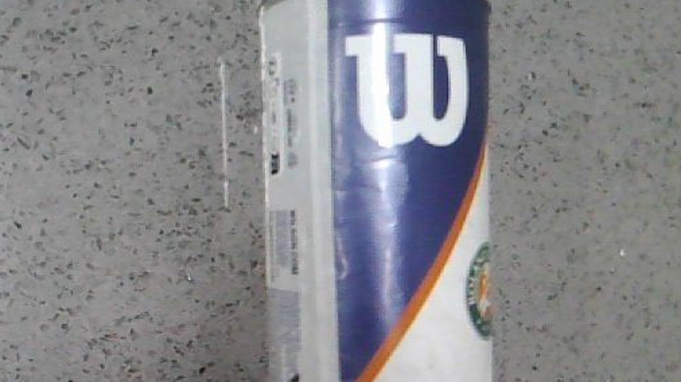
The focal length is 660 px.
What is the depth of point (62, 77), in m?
0.228
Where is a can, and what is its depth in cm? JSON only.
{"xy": [376, 45], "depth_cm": 14.4}
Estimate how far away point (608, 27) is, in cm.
28.8
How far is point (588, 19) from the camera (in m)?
0.285
